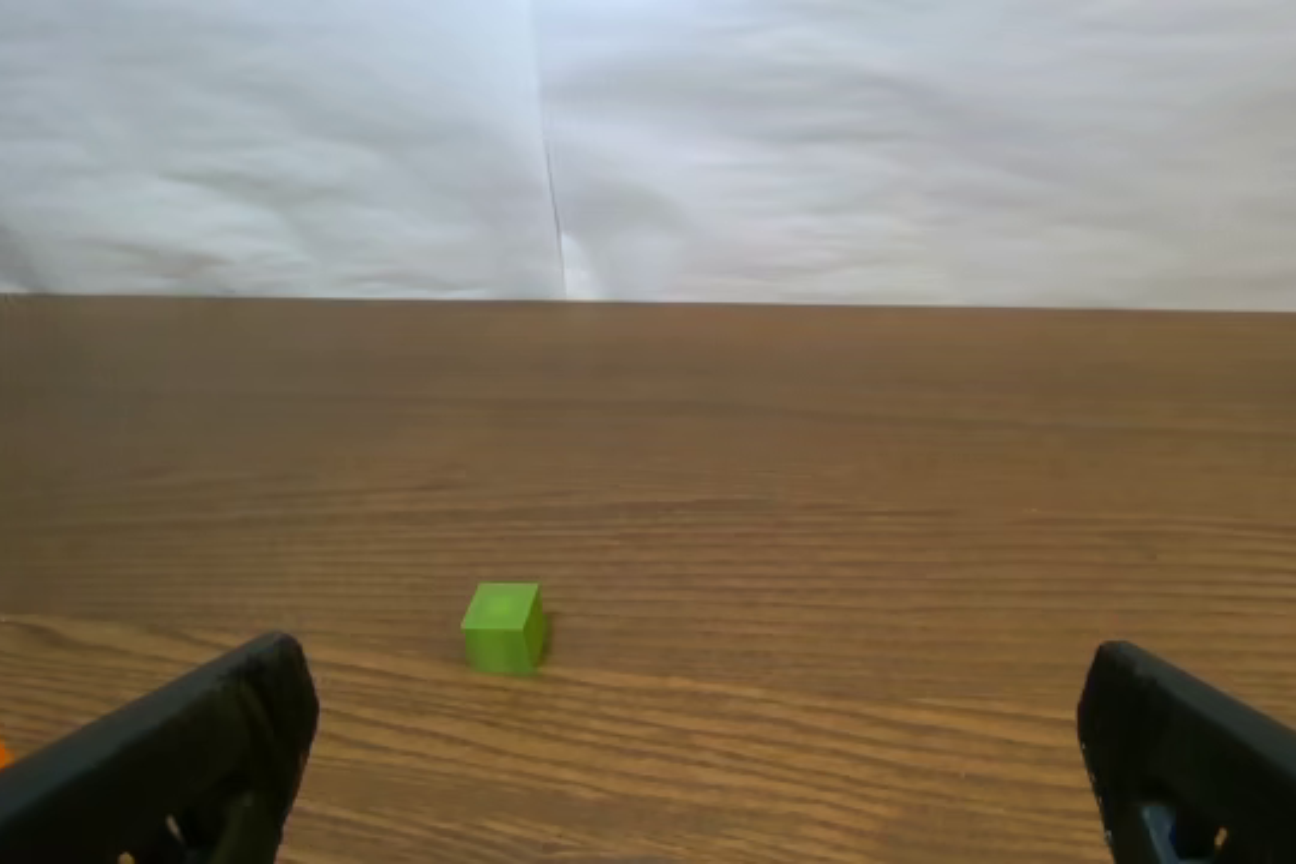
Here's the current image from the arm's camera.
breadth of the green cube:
33 mm
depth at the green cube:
323 mm
